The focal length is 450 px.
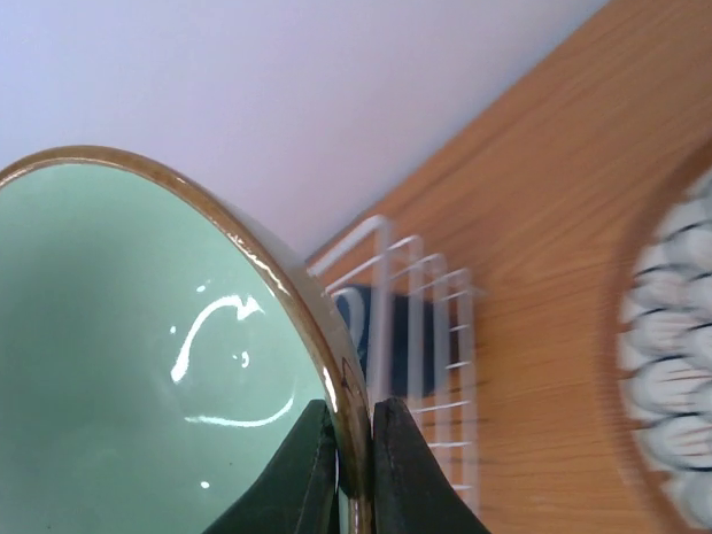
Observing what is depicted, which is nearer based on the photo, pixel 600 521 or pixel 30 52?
pixel 600 521

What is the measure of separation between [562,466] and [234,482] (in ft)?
0.770

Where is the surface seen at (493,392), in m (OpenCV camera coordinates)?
(0.107, 0.097, 0.351)

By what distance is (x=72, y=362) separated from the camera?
0.133 metres

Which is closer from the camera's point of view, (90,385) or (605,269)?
(90,385)

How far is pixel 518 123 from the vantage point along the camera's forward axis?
414mm

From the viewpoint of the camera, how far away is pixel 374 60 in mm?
423

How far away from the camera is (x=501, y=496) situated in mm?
317

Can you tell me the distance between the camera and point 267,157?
57.2 centimetres

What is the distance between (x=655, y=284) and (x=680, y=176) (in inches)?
2.67

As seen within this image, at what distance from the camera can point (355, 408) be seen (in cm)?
7.5

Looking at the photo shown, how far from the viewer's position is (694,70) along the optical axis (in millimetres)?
279

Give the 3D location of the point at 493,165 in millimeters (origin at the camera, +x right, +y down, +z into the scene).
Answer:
(131, -97, 429)

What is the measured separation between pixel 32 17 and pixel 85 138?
0.176 metres

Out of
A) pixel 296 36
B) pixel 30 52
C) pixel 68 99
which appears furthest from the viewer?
pixel 68 99

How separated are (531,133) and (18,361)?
39.5cm

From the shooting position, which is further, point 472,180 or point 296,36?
point 472,180

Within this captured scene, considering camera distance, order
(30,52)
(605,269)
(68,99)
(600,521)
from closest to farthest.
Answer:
(600,521)
(605,269)
(30,52)
(68,99)

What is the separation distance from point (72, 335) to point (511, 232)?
13.18 inches

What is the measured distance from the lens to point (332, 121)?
0.503 meters

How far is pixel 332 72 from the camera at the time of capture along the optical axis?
441 mm

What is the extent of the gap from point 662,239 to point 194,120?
18.62 inches

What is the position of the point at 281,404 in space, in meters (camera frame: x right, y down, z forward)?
(-0.020, 0.038, 0.123)
